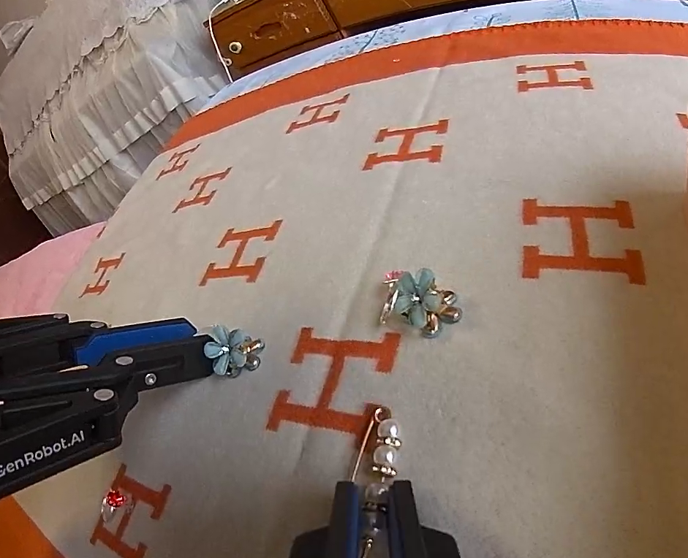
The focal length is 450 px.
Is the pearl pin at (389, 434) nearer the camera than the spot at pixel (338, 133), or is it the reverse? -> The pearl pin at (389, 434) is closer to the camera.
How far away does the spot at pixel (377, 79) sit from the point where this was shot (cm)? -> Estimated at 33.4 centimetres.
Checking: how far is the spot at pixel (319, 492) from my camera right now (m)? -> Depth: 0.132 metres.
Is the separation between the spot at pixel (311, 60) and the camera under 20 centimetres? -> no
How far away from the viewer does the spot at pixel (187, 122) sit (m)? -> Maybe 0.520 metres.
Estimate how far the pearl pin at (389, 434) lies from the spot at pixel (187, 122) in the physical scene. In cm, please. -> Around 50.8 centimetres, point to point.
